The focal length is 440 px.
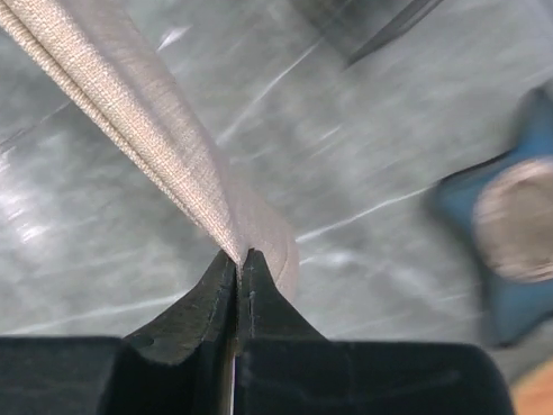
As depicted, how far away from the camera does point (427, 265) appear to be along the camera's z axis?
39.1 cm

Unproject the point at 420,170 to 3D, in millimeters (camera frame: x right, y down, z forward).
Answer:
(126, -33, 393)

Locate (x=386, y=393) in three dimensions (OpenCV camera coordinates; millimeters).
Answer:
(8, 13, 32)

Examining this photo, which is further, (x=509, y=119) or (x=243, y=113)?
(x=509, y=119)

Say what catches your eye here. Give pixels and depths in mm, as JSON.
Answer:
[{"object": "cloth", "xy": [91, 62], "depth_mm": 108}]

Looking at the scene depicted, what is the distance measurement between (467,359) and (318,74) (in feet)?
1.218

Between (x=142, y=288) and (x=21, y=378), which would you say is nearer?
(x=21, y=378)

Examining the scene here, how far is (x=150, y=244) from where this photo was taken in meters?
0.353

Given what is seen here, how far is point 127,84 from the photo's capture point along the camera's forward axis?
0.115 metres

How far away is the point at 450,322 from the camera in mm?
392

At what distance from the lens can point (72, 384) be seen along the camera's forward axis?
3.1cm

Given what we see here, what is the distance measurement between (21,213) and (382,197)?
29.6 centimetres

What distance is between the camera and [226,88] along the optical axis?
369mm

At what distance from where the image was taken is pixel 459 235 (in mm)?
390

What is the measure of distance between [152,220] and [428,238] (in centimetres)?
23.7

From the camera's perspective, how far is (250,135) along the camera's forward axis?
1.214 ft

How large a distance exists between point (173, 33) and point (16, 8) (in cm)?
28.1

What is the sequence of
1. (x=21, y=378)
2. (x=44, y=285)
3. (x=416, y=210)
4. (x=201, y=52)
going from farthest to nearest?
(x=416, y=210) → (x=201, y=52) → (x=44, y=285) → (x=21, y=378)
